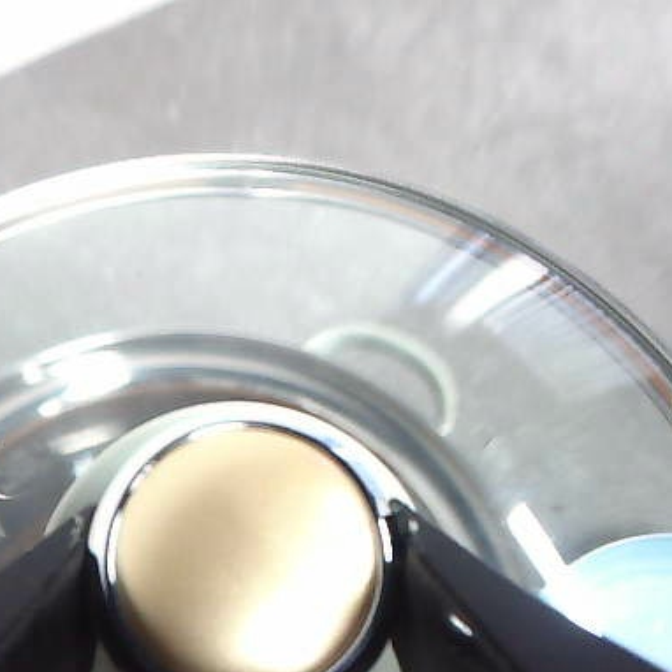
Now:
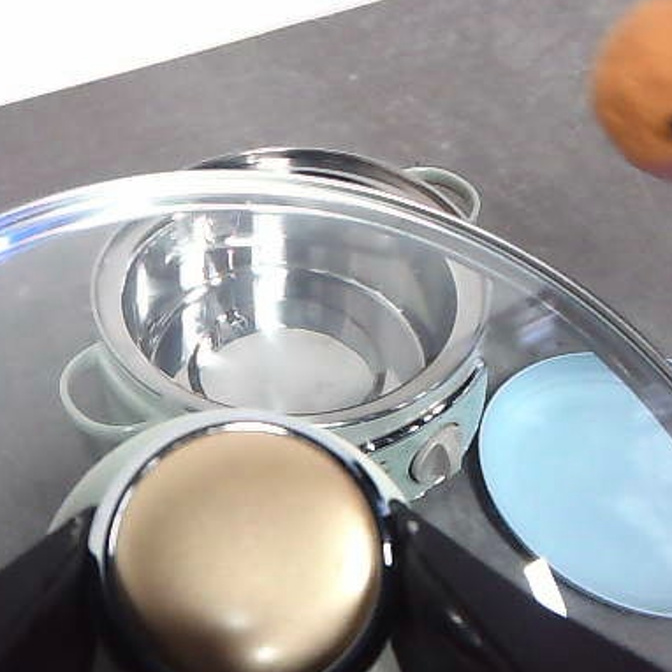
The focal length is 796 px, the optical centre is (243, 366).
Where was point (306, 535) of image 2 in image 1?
moved
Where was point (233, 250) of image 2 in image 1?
hidden
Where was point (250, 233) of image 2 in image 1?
hidden
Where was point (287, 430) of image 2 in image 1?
moved
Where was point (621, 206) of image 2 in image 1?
hidden
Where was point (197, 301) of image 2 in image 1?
hidden
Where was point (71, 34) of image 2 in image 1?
out of view
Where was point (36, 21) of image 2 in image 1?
out of view
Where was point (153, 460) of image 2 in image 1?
moved
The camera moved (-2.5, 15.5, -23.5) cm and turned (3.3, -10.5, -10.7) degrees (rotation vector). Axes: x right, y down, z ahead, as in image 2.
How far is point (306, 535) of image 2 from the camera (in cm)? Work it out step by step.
Match in image 1: it moved, so can't triangulate
Depth ≈ 10.7 cm
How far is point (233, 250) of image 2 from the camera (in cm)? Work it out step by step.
Match in image 1: hidden, so can't triangulate
Depth ≈ 53.5 cm
